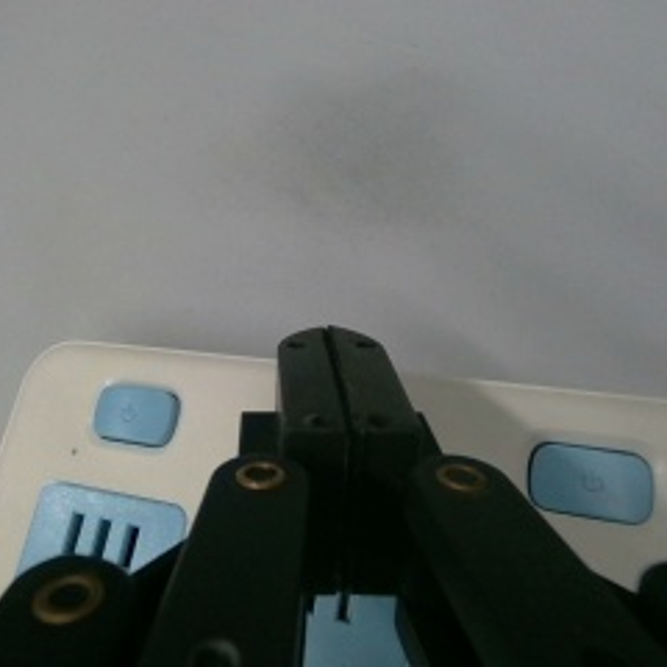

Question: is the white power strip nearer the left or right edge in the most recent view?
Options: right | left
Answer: left

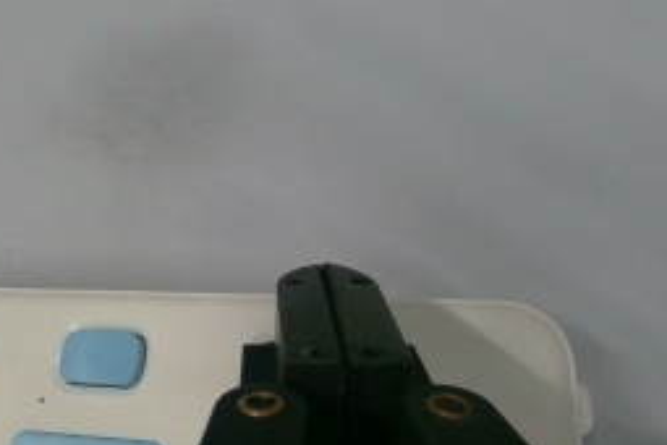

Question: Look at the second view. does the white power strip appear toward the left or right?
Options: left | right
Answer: right

